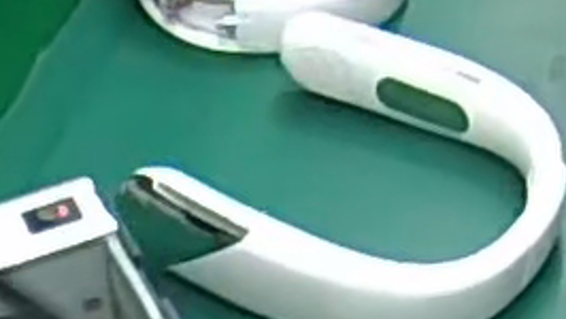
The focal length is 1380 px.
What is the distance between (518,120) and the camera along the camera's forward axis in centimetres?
75.9

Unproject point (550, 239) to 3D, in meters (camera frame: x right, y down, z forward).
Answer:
(0.142, 0.043, 0.727)

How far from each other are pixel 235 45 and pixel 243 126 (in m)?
0.063

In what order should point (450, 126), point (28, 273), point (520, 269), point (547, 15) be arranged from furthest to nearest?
point (547, 15)
point (450, 126)
point (520, 269)
point (28, 273)

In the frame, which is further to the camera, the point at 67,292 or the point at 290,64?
the point at 290,64

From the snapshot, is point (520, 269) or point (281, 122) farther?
point (281, 122)

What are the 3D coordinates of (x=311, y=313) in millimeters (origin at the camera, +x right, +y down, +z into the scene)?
(14, 76, 685)

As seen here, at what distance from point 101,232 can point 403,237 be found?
32.8cm

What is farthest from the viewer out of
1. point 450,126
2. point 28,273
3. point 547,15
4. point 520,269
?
point 547,15

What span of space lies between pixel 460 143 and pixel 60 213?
1.069 ft

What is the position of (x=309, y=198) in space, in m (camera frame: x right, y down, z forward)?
(0.017, 0.024, 0.856)

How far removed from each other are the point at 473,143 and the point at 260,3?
176mm

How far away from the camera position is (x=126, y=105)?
0.876m

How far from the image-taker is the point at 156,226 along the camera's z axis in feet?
2.398

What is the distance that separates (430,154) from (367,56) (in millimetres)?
70

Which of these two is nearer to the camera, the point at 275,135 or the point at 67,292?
the point at 67,292

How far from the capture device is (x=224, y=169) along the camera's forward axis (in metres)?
0.863

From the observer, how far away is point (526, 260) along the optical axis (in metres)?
0.695

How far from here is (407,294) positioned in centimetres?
67.7

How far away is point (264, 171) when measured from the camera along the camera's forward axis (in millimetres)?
861

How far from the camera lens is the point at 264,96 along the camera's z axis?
865 millimetres

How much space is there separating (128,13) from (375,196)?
22.2 cm

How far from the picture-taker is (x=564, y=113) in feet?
2.767
